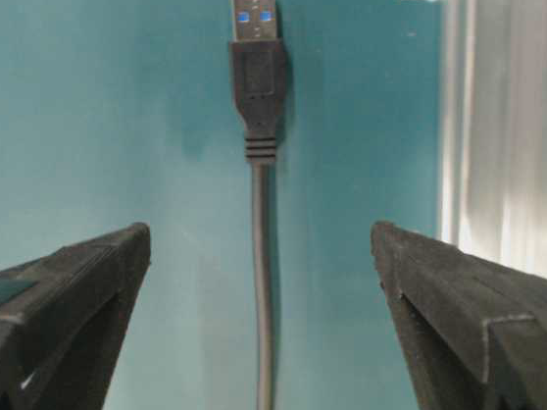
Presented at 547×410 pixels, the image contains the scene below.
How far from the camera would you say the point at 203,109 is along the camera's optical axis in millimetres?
191

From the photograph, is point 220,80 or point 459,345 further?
point 220,80

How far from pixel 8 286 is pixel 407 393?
16.1 centimetres

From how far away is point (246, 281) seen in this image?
0.209 meters

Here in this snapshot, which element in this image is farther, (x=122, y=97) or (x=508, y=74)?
(x=122, y=97)

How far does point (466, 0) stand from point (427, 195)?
0.061 m

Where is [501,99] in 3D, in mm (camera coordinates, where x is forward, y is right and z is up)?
(167, 60, 28)

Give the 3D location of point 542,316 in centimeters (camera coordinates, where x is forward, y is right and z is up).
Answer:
(8.6, 3.7, -1.5)

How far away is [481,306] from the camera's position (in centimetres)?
9.1

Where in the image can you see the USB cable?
[260, 298]

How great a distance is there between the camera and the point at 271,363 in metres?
0.219

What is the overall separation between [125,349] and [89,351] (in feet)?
0.319

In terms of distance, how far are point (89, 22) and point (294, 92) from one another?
6.2cm

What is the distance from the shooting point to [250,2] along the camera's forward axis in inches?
6.94

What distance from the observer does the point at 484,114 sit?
0.555ft

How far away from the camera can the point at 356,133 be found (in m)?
0.192

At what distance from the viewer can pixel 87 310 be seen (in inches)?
4.40

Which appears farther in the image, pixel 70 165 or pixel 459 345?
pixel 70 165
